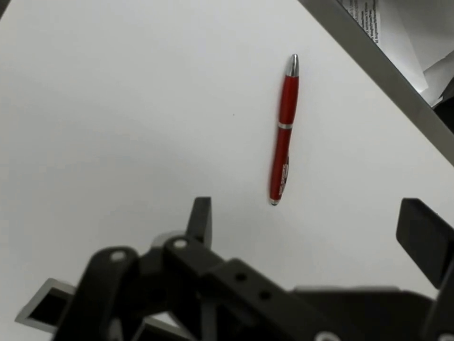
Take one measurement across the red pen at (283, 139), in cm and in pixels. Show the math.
Real size ≈ 13.2 cm
Endpoints: (275, 204), (294, 54)
Size in pixels = √((294 − 275)² + (204 − 54)²) = 151 px
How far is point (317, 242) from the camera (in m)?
0.367
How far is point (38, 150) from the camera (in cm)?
26.1
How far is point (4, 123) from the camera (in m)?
0.247
